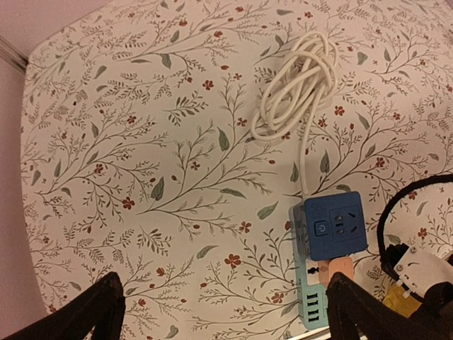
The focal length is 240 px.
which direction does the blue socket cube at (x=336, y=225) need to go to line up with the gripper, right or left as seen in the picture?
left

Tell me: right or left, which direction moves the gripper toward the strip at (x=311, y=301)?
right

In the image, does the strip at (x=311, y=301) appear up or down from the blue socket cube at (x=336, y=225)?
down

